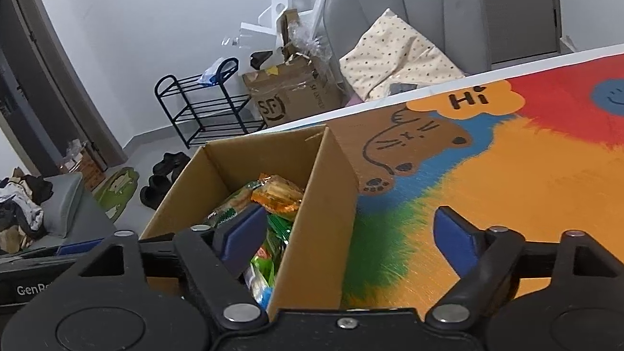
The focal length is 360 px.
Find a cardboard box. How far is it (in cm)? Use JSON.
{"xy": [290, 91], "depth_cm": 183.5}
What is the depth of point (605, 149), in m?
0.311
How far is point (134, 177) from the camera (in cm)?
224.5
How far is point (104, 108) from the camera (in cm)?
236.7
